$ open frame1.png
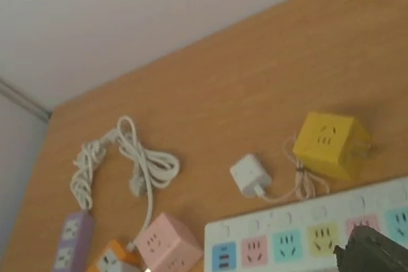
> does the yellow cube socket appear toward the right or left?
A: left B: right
B
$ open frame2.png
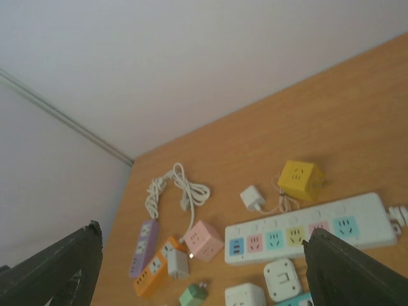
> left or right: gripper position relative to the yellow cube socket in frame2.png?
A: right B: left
B
